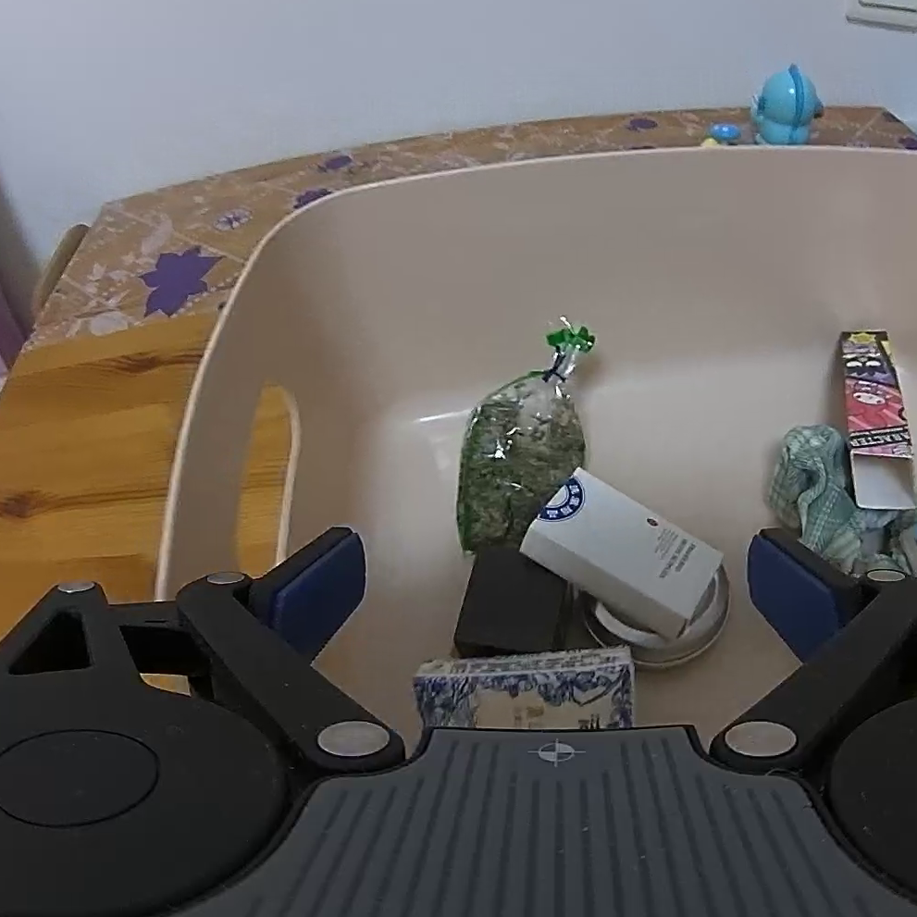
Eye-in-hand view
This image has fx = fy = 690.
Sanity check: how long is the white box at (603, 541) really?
Roughly 5.9 centimetres at its longest.

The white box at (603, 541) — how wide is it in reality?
About 3.4 centimetres, judging by the image.

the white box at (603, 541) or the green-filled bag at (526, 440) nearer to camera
It's the white box.

